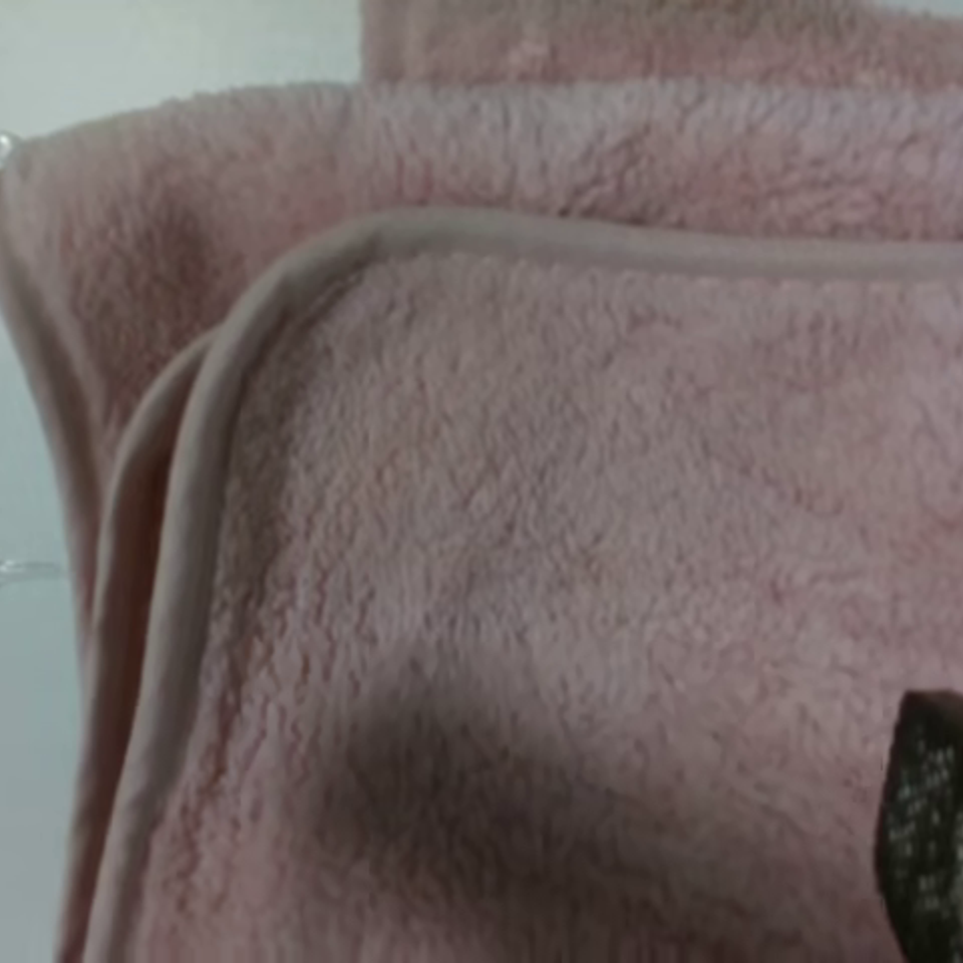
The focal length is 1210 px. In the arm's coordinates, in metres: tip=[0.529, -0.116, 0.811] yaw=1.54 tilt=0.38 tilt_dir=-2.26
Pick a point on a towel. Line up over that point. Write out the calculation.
Towel: at (530, 562)
Going straight down, the gripper lands at: (508, 656)
Gap right in the image ~ 0.003 m
Gap up in the image ~ 0.012 m
Image right, in the arm's axes = (cos(yaw), sin(yaw)) = (cos(1.54), sin(1.54)) = (0.031, 1.000)
Image up, in the arm's axes = (-sin(yaw), cos(yaw)) = (-1.000, 0.031)
Move = gap right * image right + gap up * image up = 0.003 * (0.031, 1.000) + 0.012 * (-1.000, 0.031) = (-0.012, 0.003) m
New position = tip + move = (0.529, -0.116) + (-0.012, 0.003) = (0.517, -0.113) m
Length of the move = sqrt((-0.012)**2 + 0.003**2) = 0.012 m
Lined up before moving (within 0.02 m)? 0.012 < 0.02, so yes
